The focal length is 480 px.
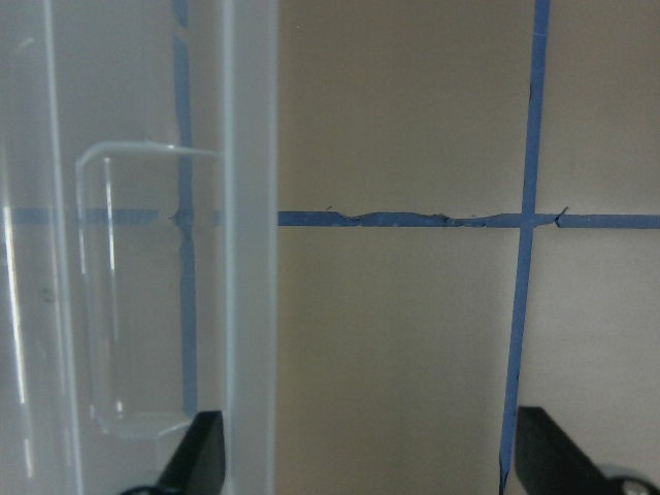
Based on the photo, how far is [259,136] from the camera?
31.4 centimetres

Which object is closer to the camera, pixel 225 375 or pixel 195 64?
pixel 195 64

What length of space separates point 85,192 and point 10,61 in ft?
0.291

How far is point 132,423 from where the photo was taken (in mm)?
335

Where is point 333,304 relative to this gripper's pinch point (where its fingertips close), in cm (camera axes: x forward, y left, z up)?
(17.8, 1.3, 1.7)

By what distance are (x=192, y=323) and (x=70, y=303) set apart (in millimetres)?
80

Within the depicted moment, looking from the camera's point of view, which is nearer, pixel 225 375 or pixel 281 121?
pixel 281 121

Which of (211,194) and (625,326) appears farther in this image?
(625,326)

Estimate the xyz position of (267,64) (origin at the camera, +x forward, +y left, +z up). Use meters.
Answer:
(0.307, 0.044, 0.116)

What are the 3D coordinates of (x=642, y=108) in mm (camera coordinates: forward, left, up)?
(338, -219, 97)

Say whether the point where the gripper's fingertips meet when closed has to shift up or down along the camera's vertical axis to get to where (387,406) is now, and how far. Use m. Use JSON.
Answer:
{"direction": "down", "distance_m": 0.061}

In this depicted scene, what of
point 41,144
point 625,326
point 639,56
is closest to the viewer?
point 41,144

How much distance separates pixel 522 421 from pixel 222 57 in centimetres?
26.8

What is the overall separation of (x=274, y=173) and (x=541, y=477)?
240 millimetres

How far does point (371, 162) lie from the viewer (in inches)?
12.77

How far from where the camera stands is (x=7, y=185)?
30.1cm

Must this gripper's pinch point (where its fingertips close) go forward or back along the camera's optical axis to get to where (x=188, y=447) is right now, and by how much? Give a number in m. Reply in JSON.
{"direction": "back", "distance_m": 0.037}

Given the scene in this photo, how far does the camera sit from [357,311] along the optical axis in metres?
0.341

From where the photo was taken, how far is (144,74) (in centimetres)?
30.0

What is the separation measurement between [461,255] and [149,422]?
25.2cm

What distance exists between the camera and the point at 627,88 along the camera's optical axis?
0.335 m

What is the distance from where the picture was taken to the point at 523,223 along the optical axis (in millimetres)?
343

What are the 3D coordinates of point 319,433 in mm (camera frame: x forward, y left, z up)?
(353, 13, -140)

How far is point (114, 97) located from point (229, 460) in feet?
0.862

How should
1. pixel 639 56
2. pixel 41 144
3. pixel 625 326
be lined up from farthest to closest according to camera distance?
pixel 625 326 > pixel 639 56 > pixel 41 144

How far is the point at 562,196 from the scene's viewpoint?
343 mm

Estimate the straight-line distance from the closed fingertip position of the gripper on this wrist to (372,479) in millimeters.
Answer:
237
